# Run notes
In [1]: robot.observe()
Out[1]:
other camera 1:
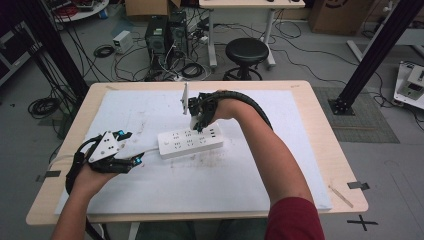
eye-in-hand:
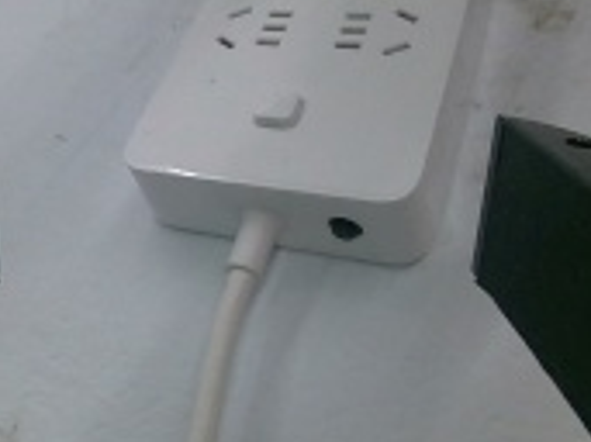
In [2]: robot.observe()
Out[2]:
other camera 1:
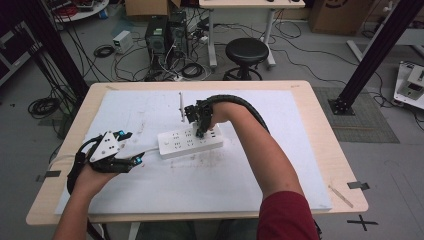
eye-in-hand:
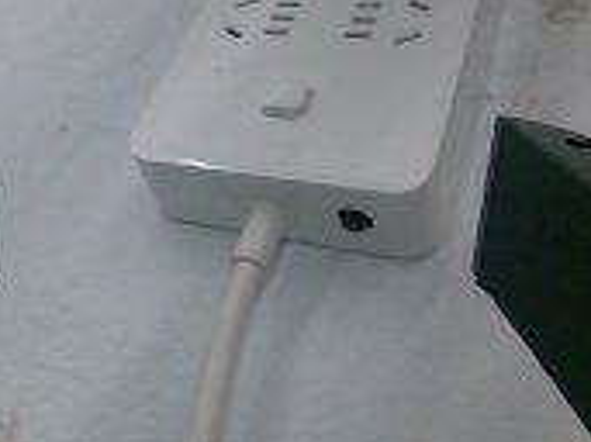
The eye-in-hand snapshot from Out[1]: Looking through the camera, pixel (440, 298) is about 20.2 cm away.
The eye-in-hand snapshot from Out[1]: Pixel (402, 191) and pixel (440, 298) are 3.2 cm apart.
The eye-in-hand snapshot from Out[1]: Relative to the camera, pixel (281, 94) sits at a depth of 21.5 cm.
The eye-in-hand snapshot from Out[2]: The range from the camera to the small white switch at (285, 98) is 20.4 cm.
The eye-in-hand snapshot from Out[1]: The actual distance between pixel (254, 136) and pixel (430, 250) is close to 5.6 cm.
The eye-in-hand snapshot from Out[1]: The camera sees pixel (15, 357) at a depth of 21.7 cm.
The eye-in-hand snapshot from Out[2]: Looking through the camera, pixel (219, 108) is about 21.0 cm away.
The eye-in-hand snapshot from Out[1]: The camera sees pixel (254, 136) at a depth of 20.8 cm.
